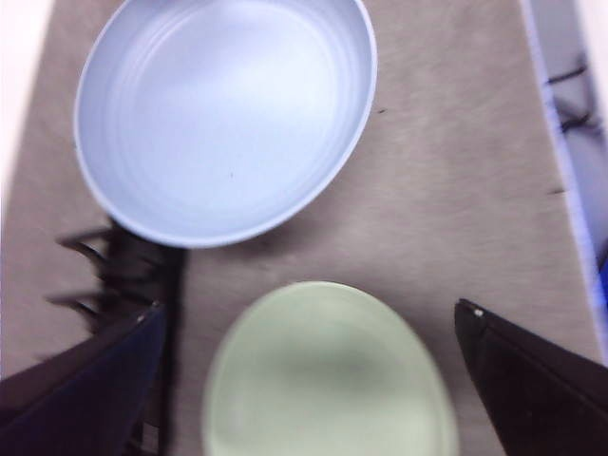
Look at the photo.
From the lens, the point at (229, 185) is about 11.8 in away.
From the viewpoint of this photo, the blue plate @ (223, 115) is 12.2 in away.
Seen from the camera, the point at (140, 38) lies at a depth of 12.2 in.
